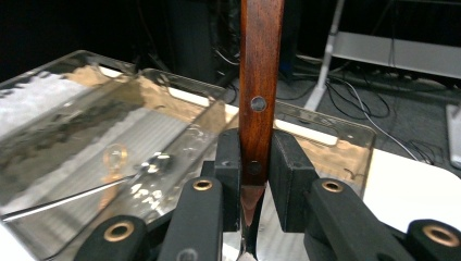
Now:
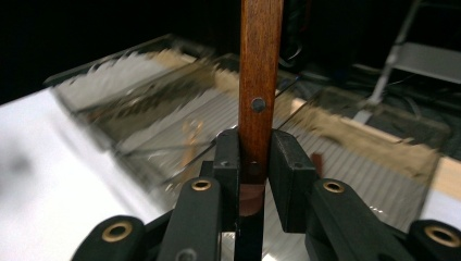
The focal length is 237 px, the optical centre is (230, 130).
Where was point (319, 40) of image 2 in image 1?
hidden
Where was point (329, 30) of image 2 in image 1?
hidden
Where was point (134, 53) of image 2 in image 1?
[38, 75]
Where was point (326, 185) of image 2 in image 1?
on the gripper
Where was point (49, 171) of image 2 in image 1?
out of view
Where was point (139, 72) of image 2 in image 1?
[51, 96]
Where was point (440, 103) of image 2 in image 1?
[375, 85]
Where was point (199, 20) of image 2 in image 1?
[135, 25]
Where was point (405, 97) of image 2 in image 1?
[345, 82]
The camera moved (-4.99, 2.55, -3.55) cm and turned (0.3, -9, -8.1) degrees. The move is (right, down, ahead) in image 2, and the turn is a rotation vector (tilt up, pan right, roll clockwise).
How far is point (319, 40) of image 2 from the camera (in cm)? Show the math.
Match in image 1: hidden, so can't triangulate
Depth ≈ 166.6 cm
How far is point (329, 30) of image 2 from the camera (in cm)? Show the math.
Match in image 1: hidden, so can't triangulate
Depth ≈ 151.3 cm
